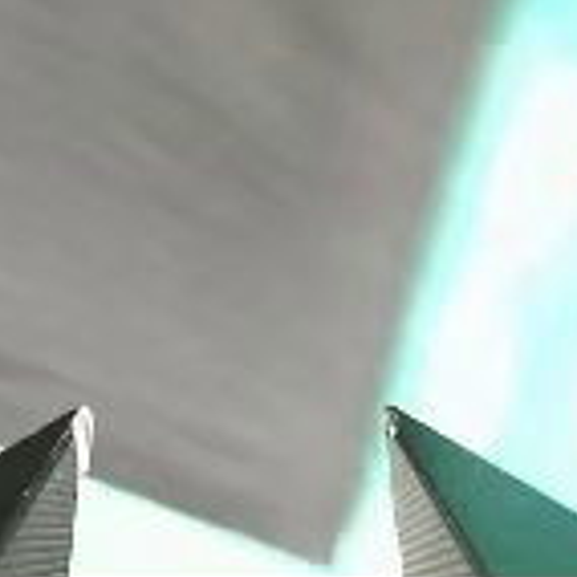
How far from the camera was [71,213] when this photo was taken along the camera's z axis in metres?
0.284

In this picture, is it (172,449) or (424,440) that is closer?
(424,440)

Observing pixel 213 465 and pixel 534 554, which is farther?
pixel 213 465

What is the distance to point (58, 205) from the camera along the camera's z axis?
28.4 cm

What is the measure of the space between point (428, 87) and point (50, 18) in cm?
10.4

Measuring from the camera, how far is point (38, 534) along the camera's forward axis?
0.442ft

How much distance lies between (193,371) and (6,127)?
0.323 ft

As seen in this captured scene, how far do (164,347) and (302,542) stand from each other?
9.0cm

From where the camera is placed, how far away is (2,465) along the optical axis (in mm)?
135

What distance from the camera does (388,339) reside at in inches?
11.00

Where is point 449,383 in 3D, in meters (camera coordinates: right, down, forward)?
(0.047, 0.028, 0.282)

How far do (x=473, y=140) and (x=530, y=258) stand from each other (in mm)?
36

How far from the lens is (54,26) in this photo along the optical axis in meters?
0.254

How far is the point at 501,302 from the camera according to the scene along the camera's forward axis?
0.264m

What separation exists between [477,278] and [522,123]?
1.78 inches

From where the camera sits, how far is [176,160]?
10.47 inches

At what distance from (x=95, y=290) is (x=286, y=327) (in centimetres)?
6.4

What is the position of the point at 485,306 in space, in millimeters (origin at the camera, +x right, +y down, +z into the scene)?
(54, 5, 266)

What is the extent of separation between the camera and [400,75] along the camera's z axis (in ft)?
0.783

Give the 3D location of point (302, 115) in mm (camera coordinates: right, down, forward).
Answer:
(4, -46, 250)

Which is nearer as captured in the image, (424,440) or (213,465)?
(424,440)
